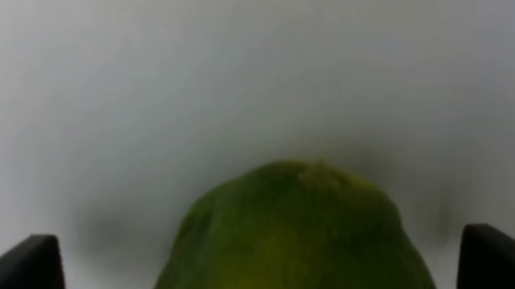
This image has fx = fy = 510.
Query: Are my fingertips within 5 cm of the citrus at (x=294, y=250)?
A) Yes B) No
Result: A
